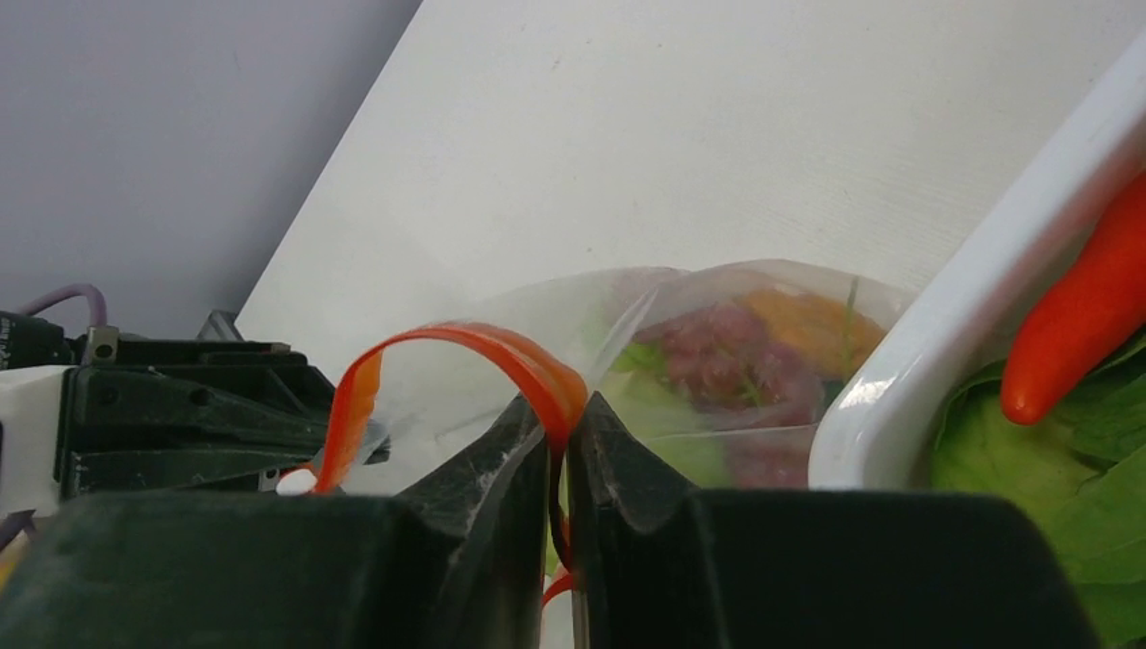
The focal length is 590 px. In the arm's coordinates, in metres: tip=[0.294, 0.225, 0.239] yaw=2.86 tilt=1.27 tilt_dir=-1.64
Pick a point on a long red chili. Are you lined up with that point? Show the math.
Long red chili: pixel (1088, 314)
Where the gripper would land, going straight down: (766, 461)
Gap right in the picture ≈ 0.127 m
Gap up in the picture ≈ 0.032 m
Picture right, in the arm's axes = (cos(yaw), sin(yaw)) = (cos(2.86), sin(2.86)) = (-0.961, 0.278)
Picture up, in the arm's axes = (-sin(yaw), cos(yaw)) = (-0.278, -0.961)
Move = gap right × picture right + gap up × picture up = 0.127 × (-0.961, 0.278) + 0.032 × (-0.278, -0.961) = (-0.131, 0.005) m
New position = tip + move = (0.294, 0.225) + (-0.131, 0.005) = (0.163, 0.230) m
Length of the move = √((-0.131)² + 0.005²) = 0.131 m
Lined up (within 0.02 m)? 0.131 ≥ 0.02, so no
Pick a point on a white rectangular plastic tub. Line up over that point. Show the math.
White rectangular plastic tub: pixel (957, 327)
Where the gripper would land, going straight down: (766, 461)
Gap right in the picture ≈ 0.091 m
Gap up in the picture ≈ 0.027 m
Picture right, in the arm's axes = (cos(yaw), sin(yaw)) = (cos(2.86), sin(2.86)) = (-0.961, 0.278)
Picture up, in the arm's axes = (-sin(yaw), cos(yaw)) = (-0.278, -0.961)
Move = gap right × picture right + gap up × picture up = 0.091 × (-0.961, 0.278) + 0.027 × (-0.278, -0.961) = (-0.095, -0.001) m
New position = tip + move = (0.294, 0.225) + (-0.095, -0.001) = (0.199, 0.224) m
Length of the move = √((-0.095)² + (-0.001)²) = 0.095 m
Lined up before moving (within 0.02 m)? 0.095 ≥ 0.02, so no
